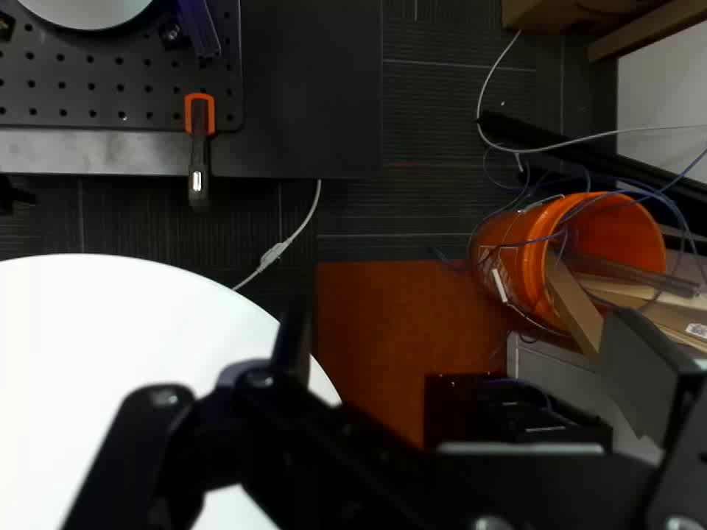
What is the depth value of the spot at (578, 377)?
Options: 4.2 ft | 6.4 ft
4.2 ft
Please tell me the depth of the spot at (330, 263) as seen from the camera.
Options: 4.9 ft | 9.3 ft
4.9 ft
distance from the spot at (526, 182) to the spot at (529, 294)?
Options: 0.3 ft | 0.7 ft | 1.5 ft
1.5 ft
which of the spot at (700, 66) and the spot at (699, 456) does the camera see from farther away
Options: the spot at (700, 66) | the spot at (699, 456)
the spot at (700, 66)
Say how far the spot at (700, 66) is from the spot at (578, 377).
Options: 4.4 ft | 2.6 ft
2.6 ft
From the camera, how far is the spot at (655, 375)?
0.4 ft
